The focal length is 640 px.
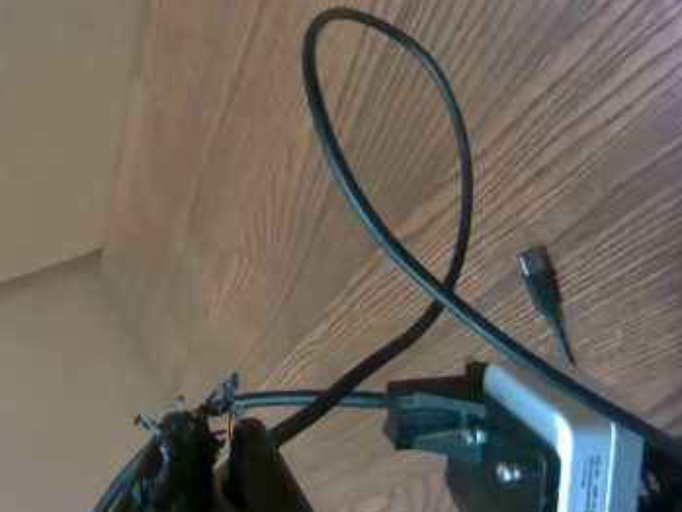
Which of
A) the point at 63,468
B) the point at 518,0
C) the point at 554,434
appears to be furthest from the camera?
the point at 63,468

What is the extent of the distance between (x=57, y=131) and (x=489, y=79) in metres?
0.563

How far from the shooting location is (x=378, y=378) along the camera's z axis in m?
0.574

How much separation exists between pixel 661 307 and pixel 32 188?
736 mm

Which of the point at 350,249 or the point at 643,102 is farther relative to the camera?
the point at 350,249

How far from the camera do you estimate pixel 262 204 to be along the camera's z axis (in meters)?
0.609

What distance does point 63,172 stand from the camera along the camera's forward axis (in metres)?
0.811

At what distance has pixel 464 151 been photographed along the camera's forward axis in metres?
0.406

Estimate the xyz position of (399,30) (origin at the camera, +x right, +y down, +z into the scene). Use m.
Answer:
(0.036, -0.144, 0.407)

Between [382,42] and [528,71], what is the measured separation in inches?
4.19

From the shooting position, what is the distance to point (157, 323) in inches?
38.14

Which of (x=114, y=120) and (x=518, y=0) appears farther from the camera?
(x=114, y=120)

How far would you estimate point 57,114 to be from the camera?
2.316ft

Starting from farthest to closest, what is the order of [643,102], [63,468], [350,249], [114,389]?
[114,389], [63,468], [350,249], [643,102]

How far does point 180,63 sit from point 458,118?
34.8 cm

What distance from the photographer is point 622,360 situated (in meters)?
0.389

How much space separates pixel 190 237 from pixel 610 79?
1.757ft

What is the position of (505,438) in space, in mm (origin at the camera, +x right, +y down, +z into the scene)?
(48, 55, 206)

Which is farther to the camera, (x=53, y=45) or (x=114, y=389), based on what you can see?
(x=114, y=389)

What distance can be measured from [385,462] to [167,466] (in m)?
0.568

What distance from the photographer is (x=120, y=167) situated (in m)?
0.858

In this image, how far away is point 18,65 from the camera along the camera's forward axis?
0.608 metres

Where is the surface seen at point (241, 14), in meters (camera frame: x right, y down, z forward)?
(-0.085, -0.206, 0.523)
